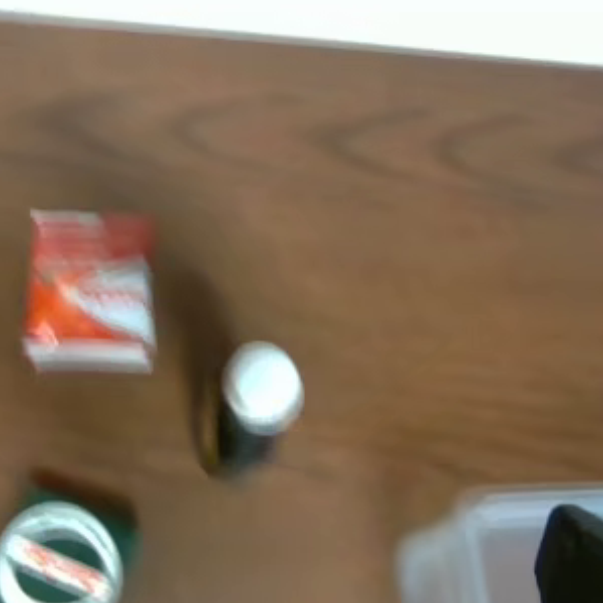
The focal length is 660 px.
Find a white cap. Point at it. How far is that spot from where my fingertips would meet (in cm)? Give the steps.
Where the fingertips would meet: pixel (207, 543), depth: about 9.5 cm
White cap: pixel (263, 382), depth: about 28.0 cm
Ahead = object depth - fingertip depth = 28.0 - 9.5 = 18.5 cm
Right of the fingertips: about 2.2 cm
Down from the fingertips: about -0.4 cm
Straight-line distance = sqrt(ahead^2 + right^2 + down^2) = sqrt(18.5^2 + 2.2^2 + (-0.4)^2) = 18.6 cm
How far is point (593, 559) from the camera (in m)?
0.082
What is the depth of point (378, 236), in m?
0.458
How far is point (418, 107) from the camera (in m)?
0.513
